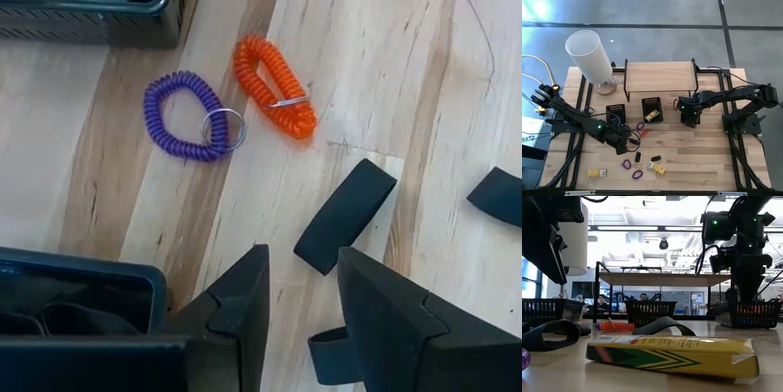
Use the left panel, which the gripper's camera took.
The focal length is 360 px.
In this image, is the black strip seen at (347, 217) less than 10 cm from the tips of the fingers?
Yes
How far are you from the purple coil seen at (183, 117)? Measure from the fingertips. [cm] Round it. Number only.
12
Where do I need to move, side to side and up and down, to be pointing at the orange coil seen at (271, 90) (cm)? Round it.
left 1; up 5
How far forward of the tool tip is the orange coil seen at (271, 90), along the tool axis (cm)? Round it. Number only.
11
